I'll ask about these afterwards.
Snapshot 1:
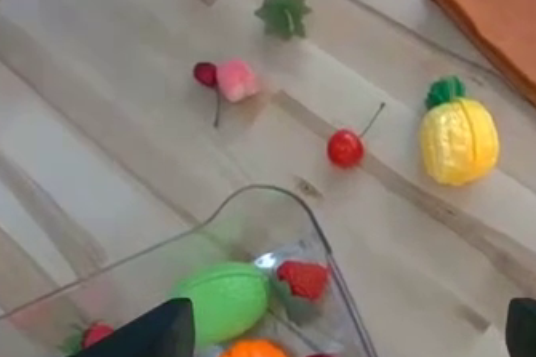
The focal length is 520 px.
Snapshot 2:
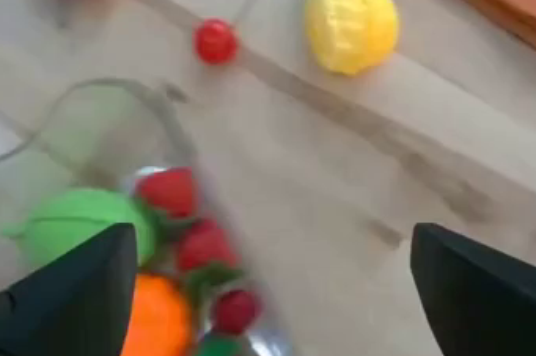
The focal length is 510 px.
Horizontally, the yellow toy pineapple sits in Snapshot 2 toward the right.
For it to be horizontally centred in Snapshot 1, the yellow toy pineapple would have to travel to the left.
